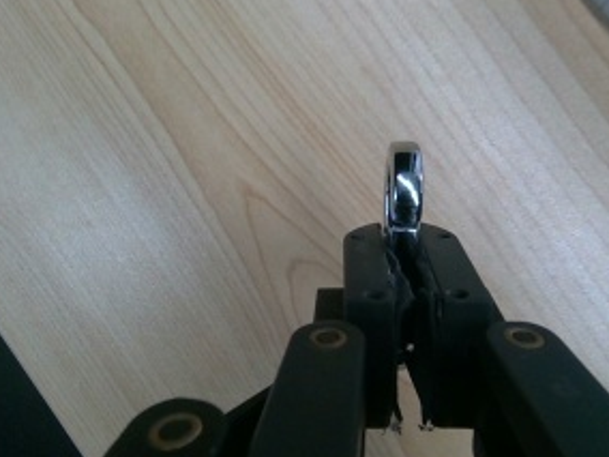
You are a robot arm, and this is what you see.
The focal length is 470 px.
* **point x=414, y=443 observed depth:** 151 mm
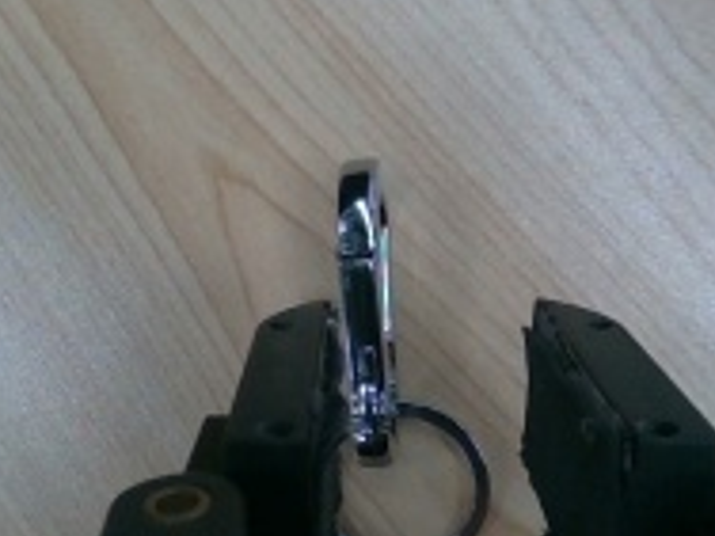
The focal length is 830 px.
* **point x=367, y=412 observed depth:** 130 mm
